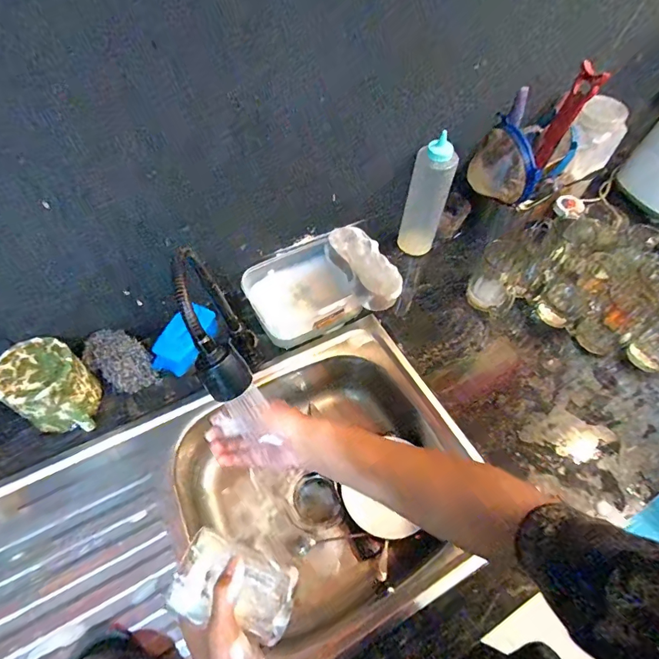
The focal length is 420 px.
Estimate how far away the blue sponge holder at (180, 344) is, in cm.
68.1
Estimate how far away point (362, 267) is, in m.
0.66
